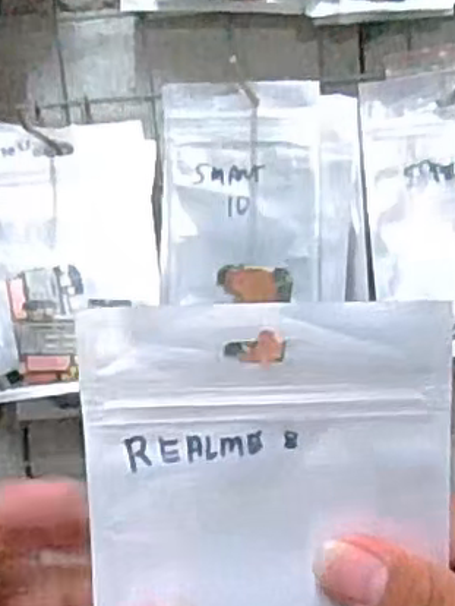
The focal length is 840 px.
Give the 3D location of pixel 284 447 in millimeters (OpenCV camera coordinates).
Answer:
(17, 42, 248)

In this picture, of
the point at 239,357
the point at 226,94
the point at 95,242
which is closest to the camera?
the point at 239,357

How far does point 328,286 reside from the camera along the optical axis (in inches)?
17.63

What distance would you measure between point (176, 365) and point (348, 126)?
245mm

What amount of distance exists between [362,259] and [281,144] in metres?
0.08

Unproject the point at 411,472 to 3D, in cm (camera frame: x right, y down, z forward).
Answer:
(5.5, 5.0, 24.7)

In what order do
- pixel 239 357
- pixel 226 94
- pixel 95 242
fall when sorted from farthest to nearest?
pixel 95 242, pixel 226 94, pixel 239 357

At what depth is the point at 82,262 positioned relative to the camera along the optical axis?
499 millimetres

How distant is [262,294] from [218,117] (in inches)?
3.72

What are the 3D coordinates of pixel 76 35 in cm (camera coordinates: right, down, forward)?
(-9.2, -16.5, 53.3)

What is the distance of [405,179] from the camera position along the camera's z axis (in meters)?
0.46

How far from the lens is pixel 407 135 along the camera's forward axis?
1.492 ft

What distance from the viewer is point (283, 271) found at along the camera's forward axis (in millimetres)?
443

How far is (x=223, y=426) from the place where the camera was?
0.25m

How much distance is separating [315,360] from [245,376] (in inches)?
0.81

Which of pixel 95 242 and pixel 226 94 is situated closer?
pixel 226 94

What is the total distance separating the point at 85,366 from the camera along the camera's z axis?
243 mm

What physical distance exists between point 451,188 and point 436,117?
0.04m

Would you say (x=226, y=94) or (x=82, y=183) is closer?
(x=226, y=94)

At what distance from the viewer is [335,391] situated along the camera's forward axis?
0.24 m

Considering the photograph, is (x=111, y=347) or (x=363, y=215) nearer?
(x=111, y=347)

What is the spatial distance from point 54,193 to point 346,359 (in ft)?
1.00

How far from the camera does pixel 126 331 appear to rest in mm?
239
